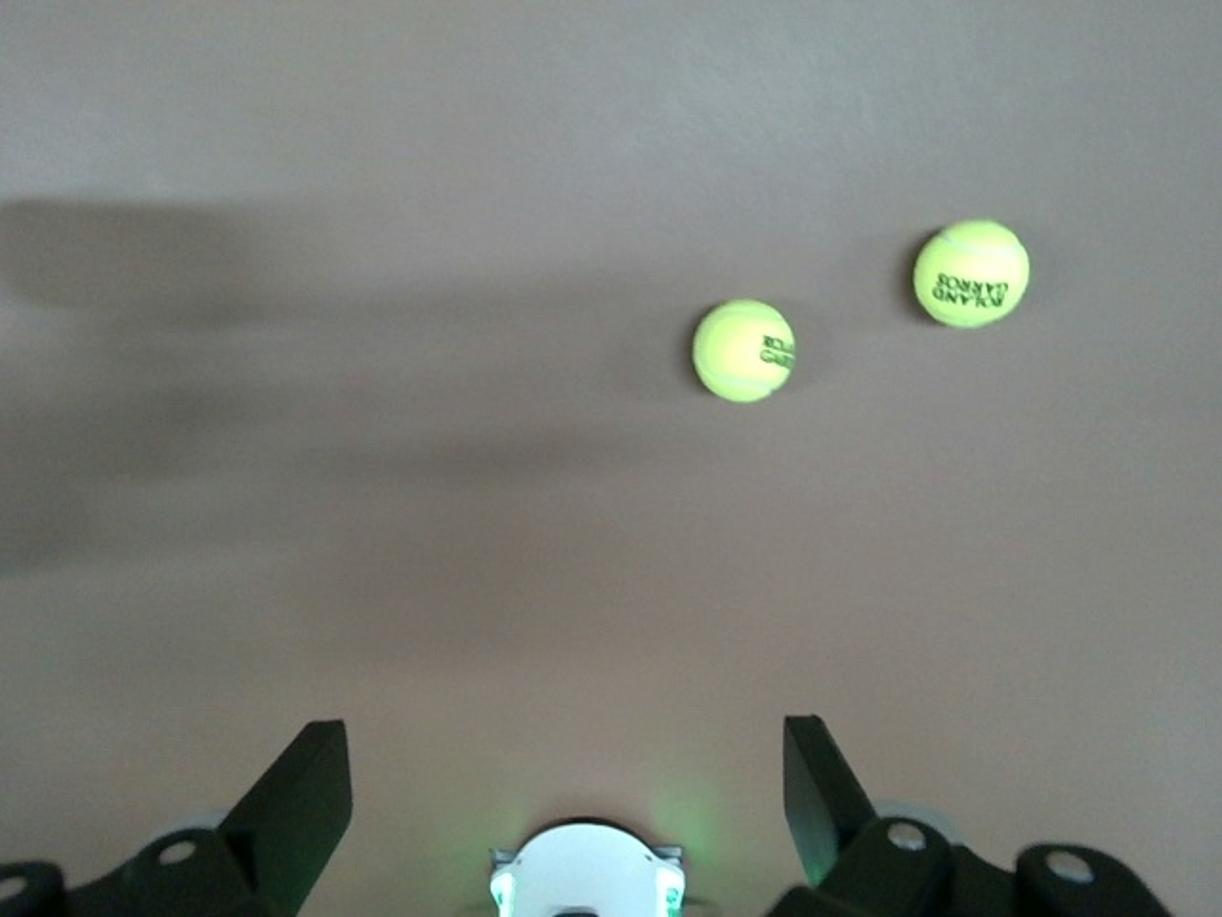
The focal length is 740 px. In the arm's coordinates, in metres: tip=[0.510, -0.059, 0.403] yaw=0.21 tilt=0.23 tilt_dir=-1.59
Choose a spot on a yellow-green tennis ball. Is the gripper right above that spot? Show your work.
Yellow-green tennis ball: at (974, 268)
Spot straight below the gripper: (623, 358)
Offset right in the image ≈ 0.223 m
Offset up in the image ≈ 0.069 m
Image right, in the arm's axes = (cos(yaw), sin(yaw)) = (cos(0.21), sin(0.21)) = (0.978, 0.208)
Image up, in the arm's axes = (-sin(yaw), cos(yaw)) = (-0.208, 0.978)
Move = offset right × image right + offset up × image up = 0.223 × (0.978, 0.208) + 0.069 × (-0.208, 0.978) = (0.204, 0.114) m
New position = tip + move = (0.510, -0.059) + (0.204, 0.114) = (0.714, 0.055) m
Length of the move = √(0.204² + 0.114²) = 0.234 m
Lined up (within 0.02 m)? 0.234 ≥ 0.02, so no
